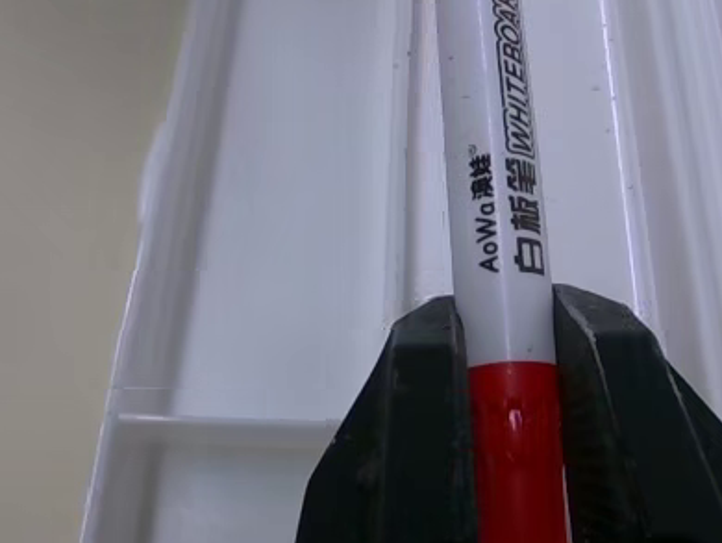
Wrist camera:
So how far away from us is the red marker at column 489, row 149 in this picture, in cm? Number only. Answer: 9.5
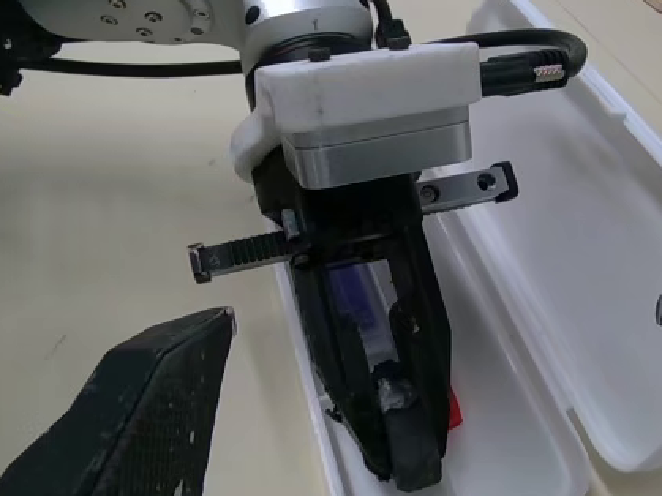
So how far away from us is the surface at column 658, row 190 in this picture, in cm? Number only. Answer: 17.9
